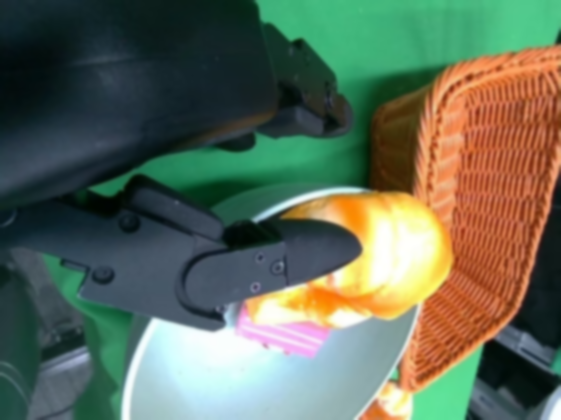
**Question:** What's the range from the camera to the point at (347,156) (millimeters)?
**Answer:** 290 mm.

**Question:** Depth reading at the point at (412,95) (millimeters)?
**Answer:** 251 mm.

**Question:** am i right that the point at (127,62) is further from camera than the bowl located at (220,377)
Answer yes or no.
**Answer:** No.

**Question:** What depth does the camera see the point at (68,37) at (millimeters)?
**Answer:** 64 mm.

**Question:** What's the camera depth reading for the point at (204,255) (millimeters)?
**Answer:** 113 mm.

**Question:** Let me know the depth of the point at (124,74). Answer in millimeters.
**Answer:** 69 mm.

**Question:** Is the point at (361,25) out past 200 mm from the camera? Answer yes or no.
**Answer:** Yes.

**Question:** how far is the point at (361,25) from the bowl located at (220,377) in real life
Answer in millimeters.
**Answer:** 292 mm.

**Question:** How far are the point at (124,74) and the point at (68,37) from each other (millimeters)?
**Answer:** 11 mm.

